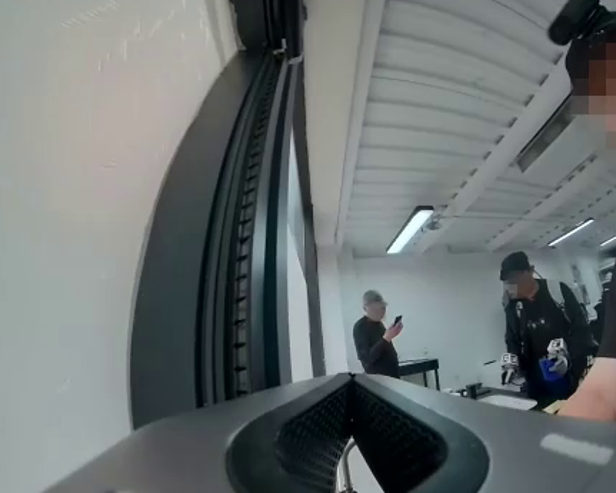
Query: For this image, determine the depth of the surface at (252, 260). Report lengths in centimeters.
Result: 15.6 cm.
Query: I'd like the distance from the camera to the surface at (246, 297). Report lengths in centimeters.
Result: Estimated at 14.6 cm.
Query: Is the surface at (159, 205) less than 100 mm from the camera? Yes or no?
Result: no
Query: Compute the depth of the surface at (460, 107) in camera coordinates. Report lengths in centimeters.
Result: Its depth is about 136.6 cm.
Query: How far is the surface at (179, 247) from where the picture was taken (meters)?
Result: Depth: 0.156 m.
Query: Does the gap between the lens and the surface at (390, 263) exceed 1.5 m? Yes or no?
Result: yes
